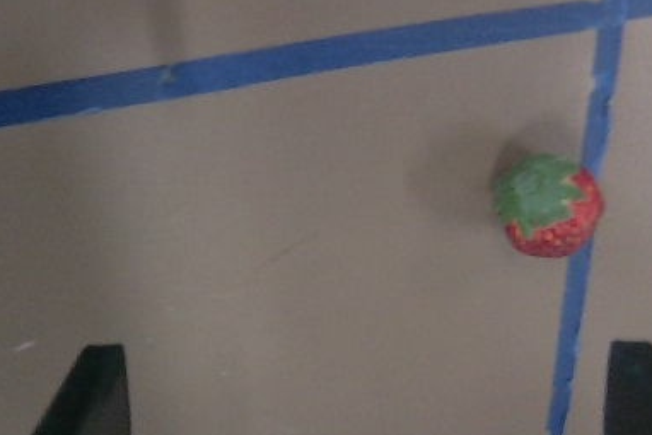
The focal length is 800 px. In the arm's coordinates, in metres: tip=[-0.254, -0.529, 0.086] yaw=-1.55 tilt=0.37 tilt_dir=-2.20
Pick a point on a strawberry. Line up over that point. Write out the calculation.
Strawberry: pixel (550, 203)
Where the gripper would land: (264, 189)
Gap right in the picture ≈ 0.081 m
Gap up in the picture ≈ -0.007 m
Picture right, in the arm's axes = (cos(yaw), sin(yaw)) = (cos(-1.55), sin(-1.55)) = (0.021, -1.000)
Picture up, in the arm's axes = (-sin(yaw), cos(yaw)) = (1.000, 0.021)
Move = gap right × picture right + gap up × picture up = 0.081 × (0.021, -1.000) + (-0.007) × (1.000, 0.021) = (-0.005, -0.081) m
New position = tip + move = (-0.254, -0.529) + (-0.005, -0.081) = (-0.259, -0.610) m
Distance to move = √((-0.005)² + (-0.081)²) = 0.081 m
Already lined up (within 0.02 m)? 0.081 ≥ 0.02, so no
